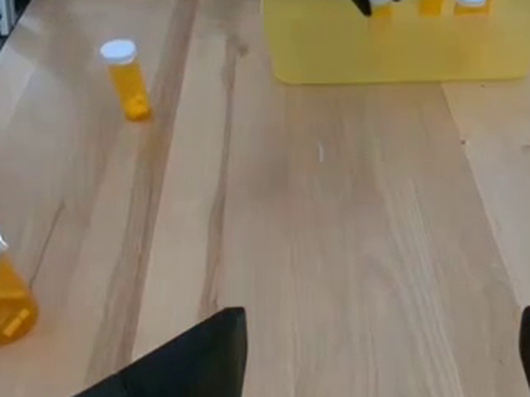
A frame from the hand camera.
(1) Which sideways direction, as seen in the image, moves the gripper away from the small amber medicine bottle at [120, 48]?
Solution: Right.
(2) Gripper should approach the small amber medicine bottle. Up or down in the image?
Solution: Up.
